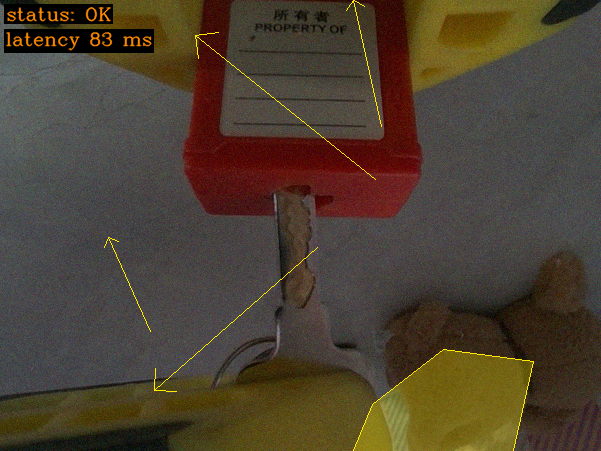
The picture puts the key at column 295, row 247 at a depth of 7.2 cm.
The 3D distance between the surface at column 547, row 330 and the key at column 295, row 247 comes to 42.1 cm.
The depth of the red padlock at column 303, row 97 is 6.7 cm.
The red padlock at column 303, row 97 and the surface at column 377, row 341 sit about 38.1 cm from each other.
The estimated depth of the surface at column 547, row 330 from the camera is 39.8 cm.
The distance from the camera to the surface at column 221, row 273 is 35.2 cm.
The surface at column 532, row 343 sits 39.9 cm from the camera.
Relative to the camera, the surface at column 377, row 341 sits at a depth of 41.3 cm.
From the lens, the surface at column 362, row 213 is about 7.9 cm away.
